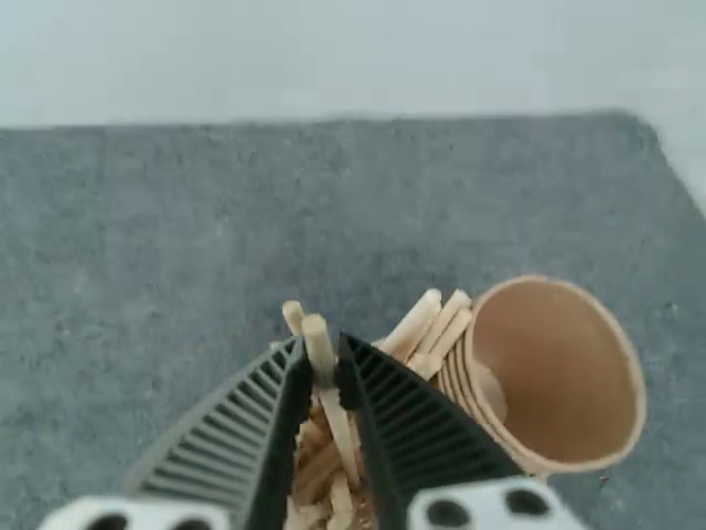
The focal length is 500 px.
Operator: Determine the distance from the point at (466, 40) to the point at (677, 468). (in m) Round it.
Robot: Somewhere around 0.40 metres.
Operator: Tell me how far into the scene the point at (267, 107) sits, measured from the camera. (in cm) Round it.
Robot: Looks like 43 centimetres.
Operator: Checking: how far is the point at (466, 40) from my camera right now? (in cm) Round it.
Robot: Its depth is about 43 centimetres.
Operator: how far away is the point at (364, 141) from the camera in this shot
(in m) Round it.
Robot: It's about 0.49 metres away.
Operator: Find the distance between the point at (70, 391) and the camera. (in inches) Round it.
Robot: Depth: 12 inches.
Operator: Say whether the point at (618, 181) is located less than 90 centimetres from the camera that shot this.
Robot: yes
